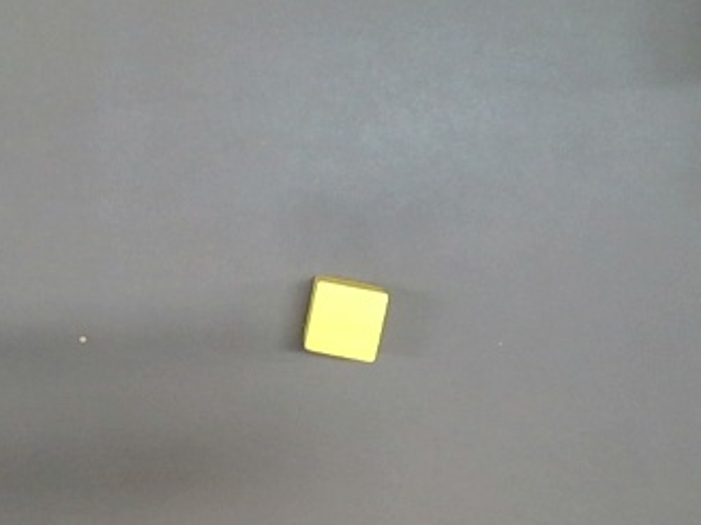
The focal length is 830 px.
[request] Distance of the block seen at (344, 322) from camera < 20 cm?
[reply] no
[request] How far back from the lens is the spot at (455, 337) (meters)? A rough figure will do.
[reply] It's about 0.63 m away.
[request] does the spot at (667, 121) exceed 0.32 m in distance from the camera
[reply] yes
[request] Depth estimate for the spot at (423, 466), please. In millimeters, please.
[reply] It's about 633 mm away.
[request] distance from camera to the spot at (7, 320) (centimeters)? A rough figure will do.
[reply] Somewhere near 60 cm.
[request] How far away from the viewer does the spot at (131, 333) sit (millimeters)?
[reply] The depth is 610 mm.
